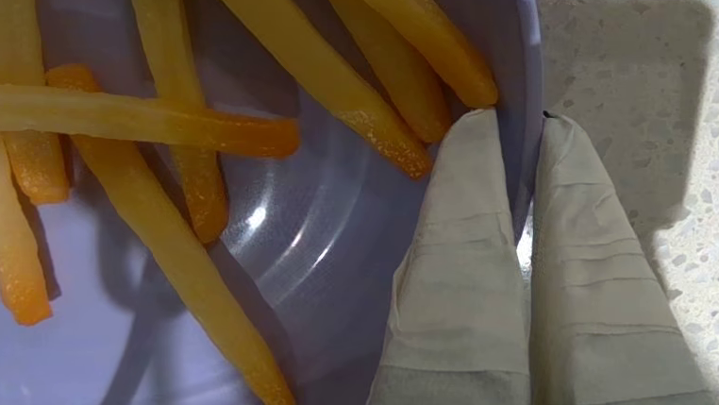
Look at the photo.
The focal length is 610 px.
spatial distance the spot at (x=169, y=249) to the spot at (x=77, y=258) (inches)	1.1
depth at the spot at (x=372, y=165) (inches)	5.6
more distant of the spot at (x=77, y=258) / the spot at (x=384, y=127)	spot at (x=77, y=258)
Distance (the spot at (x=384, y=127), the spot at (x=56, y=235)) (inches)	3.4
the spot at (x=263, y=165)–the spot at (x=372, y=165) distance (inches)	1.0
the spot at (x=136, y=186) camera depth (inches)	5.8
